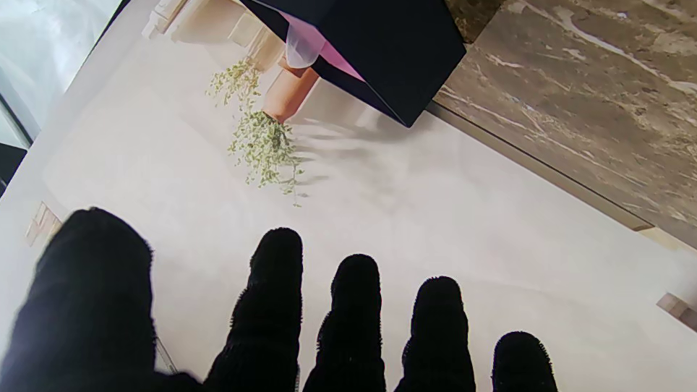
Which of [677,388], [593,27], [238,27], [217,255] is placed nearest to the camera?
[593,27]

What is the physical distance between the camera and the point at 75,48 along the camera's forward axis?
64.12 inches

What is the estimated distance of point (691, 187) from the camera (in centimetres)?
29.2

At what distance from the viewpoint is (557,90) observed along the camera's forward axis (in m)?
0.293

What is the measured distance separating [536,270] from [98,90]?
108.8cm

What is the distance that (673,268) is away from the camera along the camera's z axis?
46.8cm

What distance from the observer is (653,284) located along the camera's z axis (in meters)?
0.472

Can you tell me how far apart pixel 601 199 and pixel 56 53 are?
2.095 meters

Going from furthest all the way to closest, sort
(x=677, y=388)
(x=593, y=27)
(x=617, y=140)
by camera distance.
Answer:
1. (x=677, y=388)
2. (x=617, y=140)
3. (x=593, y=27)

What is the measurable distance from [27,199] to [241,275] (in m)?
0.751

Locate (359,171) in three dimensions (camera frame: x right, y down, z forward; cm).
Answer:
(1.7, -3.9, 65.1)

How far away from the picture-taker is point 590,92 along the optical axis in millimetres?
267

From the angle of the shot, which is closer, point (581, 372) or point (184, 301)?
point (581, 372)

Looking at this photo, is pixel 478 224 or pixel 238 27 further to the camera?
pixel 238 27

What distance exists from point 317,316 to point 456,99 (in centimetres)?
38.3

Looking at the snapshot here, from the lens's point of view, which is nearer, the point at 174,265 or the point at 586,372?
the point at 586,372

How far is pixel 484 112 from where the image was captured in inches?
17.44

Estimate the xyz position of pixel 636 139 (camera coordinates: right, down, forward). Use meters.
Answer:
(0.193, -0.037, 0.282)

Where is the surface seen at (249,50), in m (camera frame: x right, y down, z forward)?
(-0.201, -0.293, 0.795)

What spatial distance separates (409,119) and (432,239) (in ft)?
0.980

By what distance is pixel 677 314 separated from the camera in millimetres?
456

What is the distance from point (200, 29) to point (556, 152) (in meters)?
0.788

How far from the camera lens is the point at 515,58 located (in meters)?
0.290
